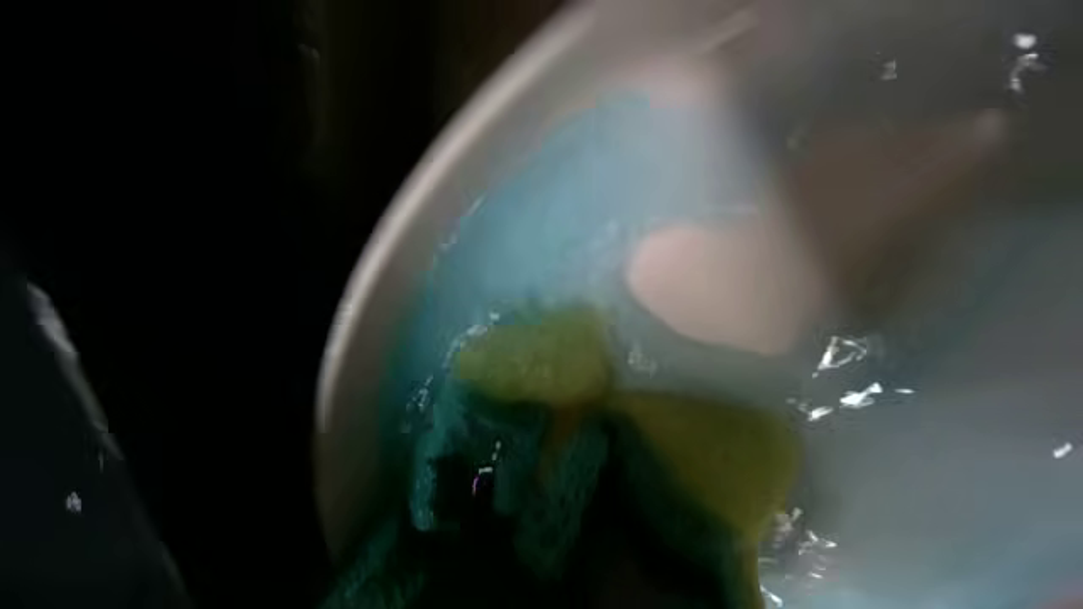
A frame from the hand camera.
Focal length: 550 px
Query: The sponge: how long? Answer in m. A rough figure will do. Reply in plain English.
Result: The maximum extent of the sponge is roughly 0.03 meters.
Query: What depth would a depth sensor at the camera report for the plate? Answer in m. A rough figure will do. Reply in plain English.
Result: The image puts the plate at a depth of 0.11 meters.
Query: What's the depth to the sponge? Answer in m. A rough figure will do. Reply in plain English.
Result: The sponge sits 0.10 meters from the camera.
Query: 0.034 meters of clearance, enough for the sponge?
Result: Yes
